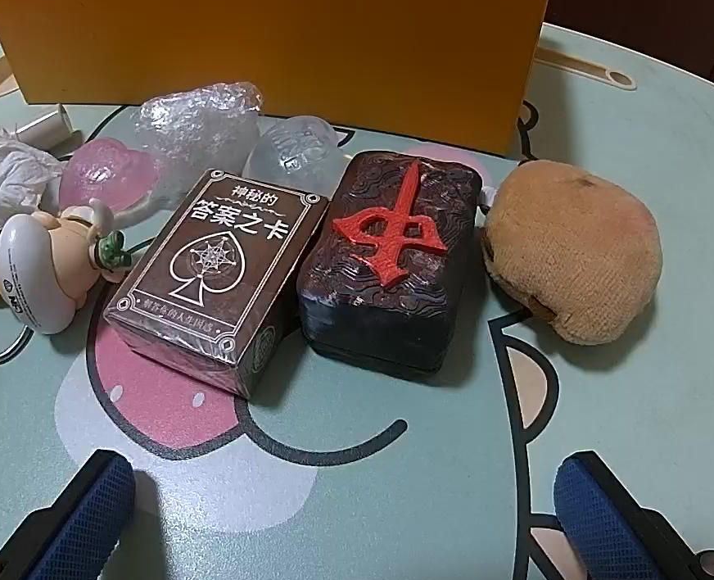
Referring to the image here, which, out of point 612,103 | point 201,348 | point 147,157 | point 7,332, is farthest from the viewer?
point 612,103

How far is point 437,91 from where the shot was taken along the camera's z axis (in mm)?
163

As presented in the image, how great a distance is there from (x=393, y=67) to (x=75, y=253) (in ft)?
0.376

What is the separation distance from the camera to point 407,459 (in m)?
0.116

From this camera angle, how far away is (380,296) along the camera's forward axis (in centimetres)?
11.1

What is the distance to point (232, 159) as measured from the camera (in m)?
0.158

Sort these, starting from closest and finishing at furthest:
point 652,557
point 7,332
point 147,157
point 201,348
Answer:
point 652,557 < point 201,348 < point 7,332 < point 147,157

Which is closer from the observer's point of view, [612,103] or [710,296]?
[710,296]

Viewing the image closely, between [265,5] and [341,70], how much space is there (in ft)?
0.114

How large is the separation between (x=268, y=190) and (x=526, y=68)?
0.092 metres

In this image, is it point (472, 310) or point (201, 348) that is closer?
point (201, 348)

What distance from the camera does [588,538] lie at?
0.290 ft

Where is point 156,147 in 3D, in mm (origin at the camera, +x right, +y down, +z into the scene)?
(-64, -47, 149)

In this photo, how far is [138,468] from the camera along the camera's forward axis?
11.1 centimetres

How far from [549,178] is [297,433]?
3.74 inches

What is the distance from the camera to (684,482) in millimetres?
111

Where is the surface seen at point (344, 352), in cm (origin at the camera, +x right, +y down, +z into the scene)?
(-0.3, 1.6, 12.5)

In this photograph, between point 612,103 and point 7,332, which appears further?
point 612,103

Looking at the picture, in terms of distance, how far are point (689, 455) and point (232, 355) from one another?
12.7cm

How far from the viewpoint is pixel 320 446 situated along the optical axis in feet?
0.384

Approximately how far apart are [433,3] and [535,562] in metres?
0.154

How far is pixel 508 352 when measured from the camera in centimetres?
13.4

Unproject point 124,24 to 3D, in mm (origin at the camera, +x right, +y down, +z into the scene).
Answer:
(-88, -104, 162)
